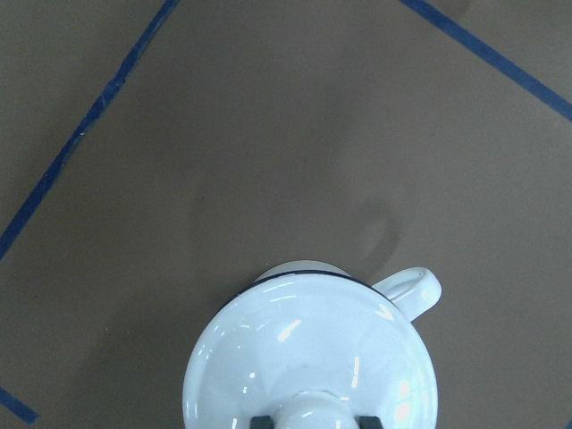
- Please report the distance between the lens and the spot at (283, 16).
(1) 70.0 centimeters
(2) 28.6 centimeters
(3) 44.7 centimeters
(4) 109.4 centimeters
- 2
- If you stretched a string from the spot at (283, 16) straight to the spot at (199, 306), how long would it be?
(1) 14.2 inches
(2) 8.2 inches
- 2
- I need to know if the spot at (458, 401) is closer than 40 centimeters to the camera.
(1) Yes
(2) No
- 1
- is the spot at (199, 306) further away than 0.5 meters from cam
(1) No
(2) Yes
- 1
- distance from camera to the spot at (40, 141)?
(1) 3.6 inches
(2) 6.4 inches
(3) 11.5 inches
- 3
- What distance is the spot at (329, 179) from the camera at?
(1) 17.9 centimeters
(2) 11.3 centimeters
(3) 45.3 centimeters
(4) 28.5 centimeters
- 4
